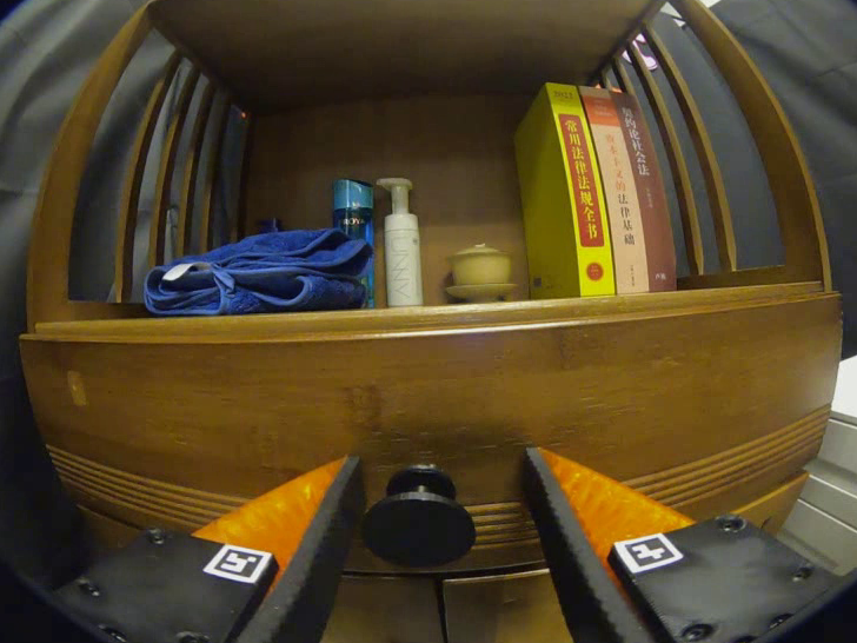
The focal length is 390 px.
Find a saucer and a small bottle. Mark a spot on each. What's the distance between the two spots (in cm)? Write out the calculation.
Saucer: at (467, 291), depth: about 44.5 cm
Small bottle: at (399, 230), depth: about 46.8 cm
Offset in the image plane: about 12.1 cm
Depth offset = 46.8 - 44.5 = 2.3 cm
Distance = sqrt(offset in the image plane^2 + depth offset^2) = sqrt(12.1^2 + 2.3^2) = 12.3 cm
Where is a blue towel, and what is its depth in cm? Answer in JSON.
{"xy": [284, 271], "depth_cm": 25.3}
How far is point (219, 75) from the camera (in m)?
0.372
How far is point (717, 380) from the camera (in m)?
0.156
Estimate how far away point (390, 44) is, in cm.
38.0
